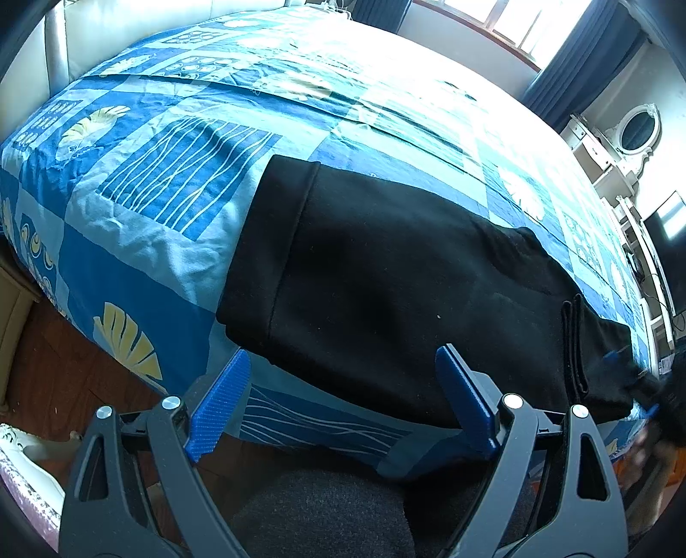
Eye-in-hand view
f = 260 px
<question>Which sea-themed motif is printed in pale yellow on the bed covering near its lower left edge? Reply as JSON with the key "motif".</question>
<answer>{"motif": "seashell"}</answer>
<question>From where this photo was taken, how far away is pixel (436, 197), in mm? Roughly is fine. Just the number.</question>
<answer>231</answer>
<question>What's the as-the-crow-flies distance from pixel (320, 144) to the blue patterned quilt at (170, 172), in mm? Roughly is fine. Just the number.</question>
<answer>161</answer>
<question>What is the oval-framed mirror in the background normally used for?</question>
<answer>It is normally used for looking at your own reflection.</answer>
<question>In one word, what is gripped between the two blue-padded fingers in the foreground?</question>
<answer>Nothing</answer>
<question>I want to know how far the blue patterned quilt at (170, 172) is from the camera. (Unit: mm) Roughly is fine. Just the number.</question>
<answer>199</answer>
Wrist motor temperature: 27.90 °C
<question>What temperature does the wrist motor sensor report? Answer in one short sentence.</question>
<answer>The wrist motor temperature is 27.90 °C.</answer>
